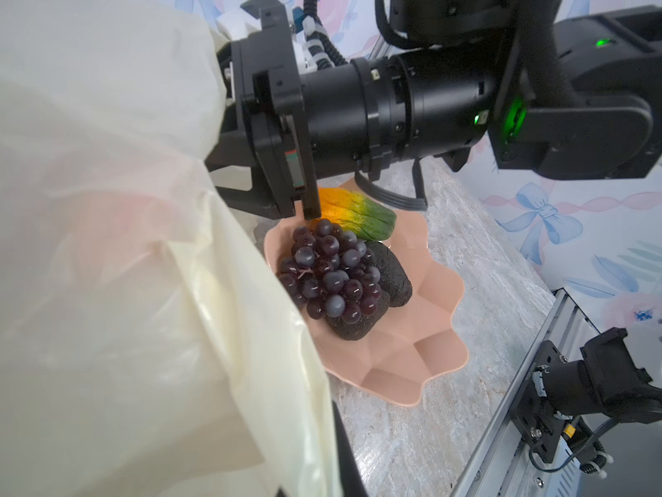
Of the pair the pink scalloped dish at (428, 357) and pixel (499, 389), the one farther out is pixel (499, 389).
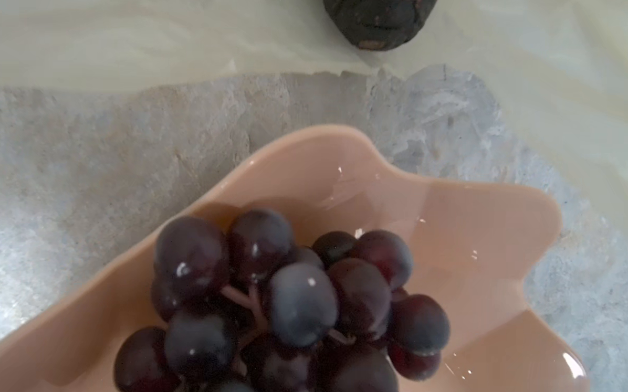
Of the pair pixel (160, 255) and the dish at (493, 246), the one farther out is the dish at (493, 246).
